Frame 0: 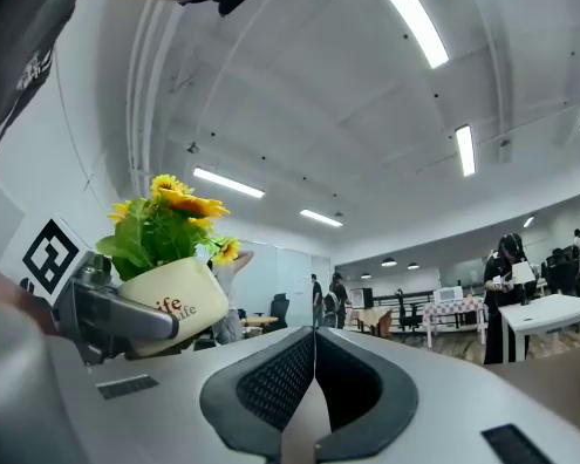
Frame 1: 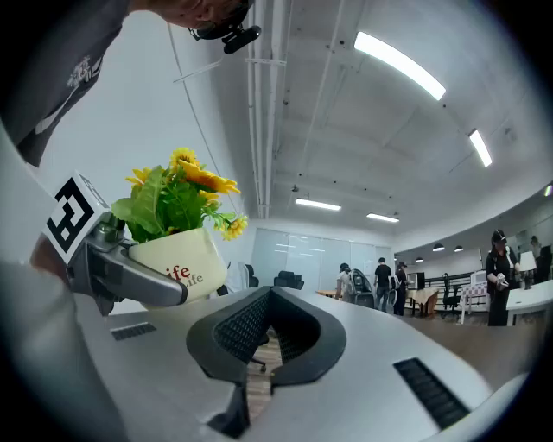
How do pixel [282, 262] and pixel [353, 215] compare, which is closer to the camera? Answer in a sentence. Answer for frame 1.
That would be pixel [282, 262].
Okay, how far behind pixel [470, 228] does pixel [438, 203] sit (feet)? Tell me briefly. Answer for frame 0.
2.2 feet farther.
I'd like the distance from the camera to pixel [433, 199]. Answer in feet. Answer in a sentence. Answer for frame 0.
It's 11.5 feet away.
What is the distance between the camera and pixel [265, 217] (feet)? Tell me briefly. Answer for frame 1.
About 13.8 feet from the camera.
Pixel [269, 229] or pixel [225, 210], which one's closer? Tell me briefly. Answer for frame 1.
pixel [225, 210]
